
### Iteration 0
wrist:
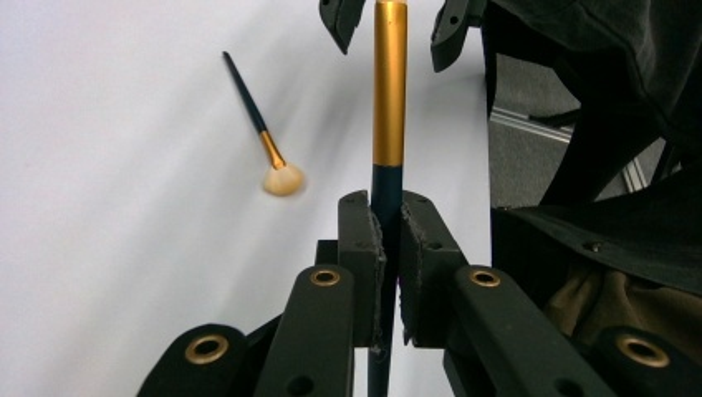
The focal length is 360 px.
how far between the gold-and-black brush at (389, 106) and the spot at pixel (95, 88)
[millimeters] Approximately 275 mm
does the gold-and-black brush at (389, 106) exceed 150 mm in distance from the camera No
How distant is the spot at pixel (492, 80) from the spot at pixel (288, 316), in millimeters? Approximately 357 mm

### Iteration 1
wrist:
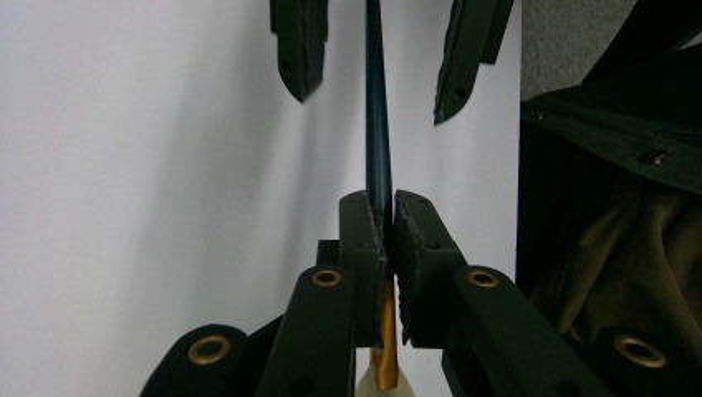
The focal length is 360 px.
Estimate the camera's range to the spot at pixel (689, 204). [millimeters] Approximately 241 mm
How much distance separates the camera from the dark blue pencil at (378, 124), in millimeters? Approximately 95 mm

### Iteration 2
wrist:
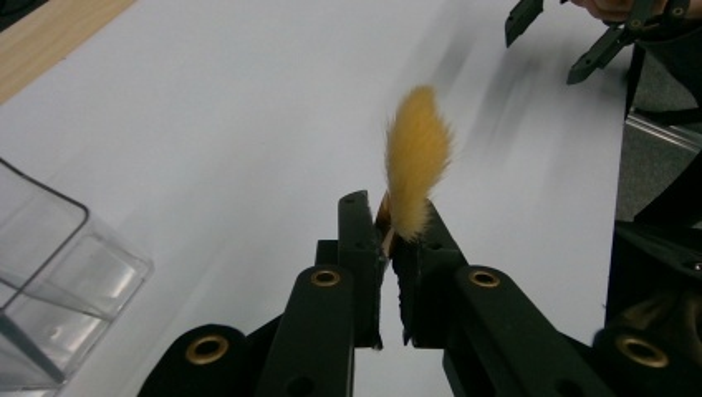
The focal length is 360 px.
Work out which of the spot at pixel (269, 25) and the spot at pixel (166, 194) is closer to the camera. The spot at pixel (166, 194)
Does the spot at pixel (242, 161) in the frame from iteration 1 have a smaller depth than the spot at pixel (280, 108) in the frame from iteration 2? Yes
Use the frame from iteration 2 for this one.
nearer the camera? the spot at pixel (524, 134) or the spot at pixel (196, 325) The spot at pixel (196, 325)

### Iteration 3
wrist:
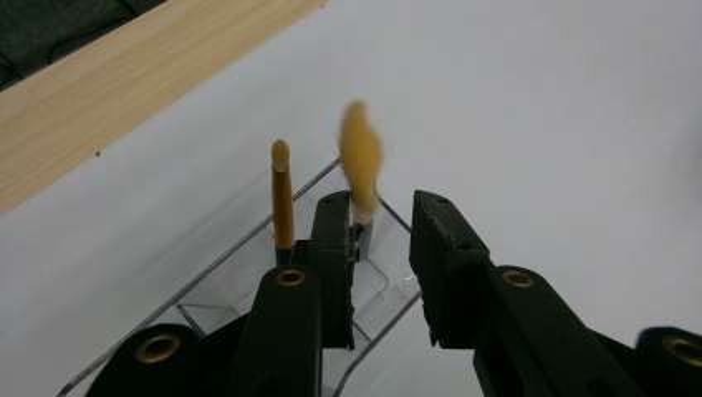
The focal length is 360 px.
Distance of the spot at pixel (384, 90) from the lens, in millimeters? Approximately 271 mm
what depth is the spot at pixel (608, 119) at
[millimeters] Approximately 288 mm
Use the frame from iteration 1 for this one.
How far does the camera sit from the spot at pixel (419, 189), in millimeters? Approximately 206 mm
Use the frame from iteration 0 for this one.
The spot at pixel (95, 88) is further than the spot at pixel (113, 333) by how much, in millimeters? Approximately 94 mm
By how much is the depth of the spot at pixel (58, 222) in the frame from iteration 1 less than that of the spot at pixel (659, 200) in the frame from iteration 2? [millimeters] 312 mm
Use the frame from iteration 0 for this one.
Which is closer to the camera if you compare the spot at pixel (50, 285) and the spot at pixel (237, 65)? The spot at pixel (50, 285)
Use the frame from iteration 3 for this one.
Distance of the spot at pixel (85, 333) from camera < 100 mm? No
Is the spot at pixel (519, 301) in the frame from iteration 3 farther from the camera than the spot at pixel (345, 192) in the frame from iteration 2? No
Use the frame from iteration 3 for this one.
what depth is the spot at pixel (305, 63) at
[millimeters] Approximately 270 mm
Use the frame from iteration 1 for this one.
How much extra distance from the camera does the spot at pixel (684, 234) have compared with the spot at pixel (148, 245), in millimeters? Approximately 36 mm
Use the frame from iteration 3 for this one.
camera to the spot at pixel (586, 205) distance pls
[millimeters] Approximately 261 mm
